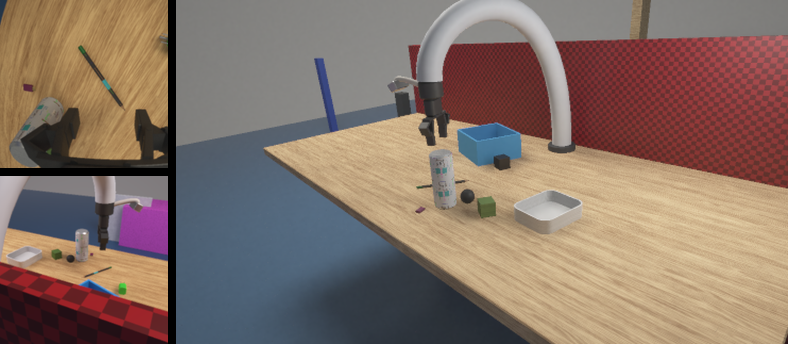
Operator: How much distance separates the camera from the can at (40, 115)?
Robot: Somewhere near 24.4 cm.
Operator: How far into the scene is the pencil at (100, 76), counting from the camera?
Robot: Roughly 26.2 cm from the viewpoint.
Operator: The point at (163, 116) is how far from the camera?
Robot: 28.0 cm, roughly.
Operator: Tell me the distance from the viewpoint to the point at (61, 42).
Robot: Somewhere near 25.7 cm.
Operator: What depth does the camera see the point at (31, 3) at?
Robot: About 23.8 cm from the camera.
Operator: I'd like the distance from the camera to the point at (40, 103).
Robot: About 28.1 cm from the camera.
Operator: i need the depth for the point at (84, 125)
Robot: 32.0 cm.
